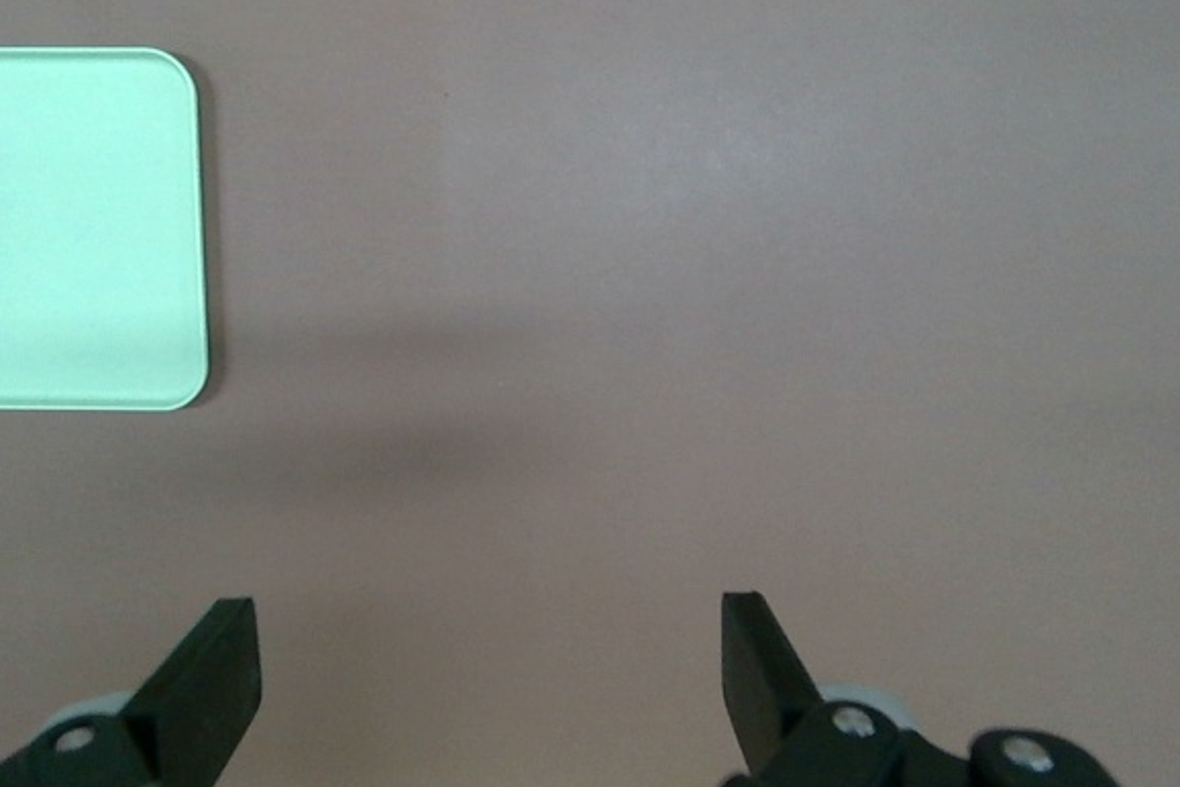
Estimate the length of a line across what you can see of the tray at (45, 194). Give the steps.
Physical span ≈ 26.6 cm
Edges: (46, 49), (46, 406)
Span in pixels = 406 − 49 = 357 px
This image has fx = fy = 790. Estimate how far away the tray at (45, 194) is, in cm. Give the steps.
Depth = focal length × physical span ÷ span in pixels = 790 × 26.6 ÷ 357 = 58.9 cm
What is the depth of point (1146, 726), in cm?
62.1
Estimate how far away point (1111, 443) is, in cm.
59.3
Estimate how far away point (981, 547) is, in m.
0.60
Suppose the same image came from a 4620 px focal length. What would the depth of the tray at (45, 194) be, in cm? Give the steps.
Depth = focal length × physical span ÷ span in pixels = 4620 × 26.6 ÷ 357 = 344.2 cm
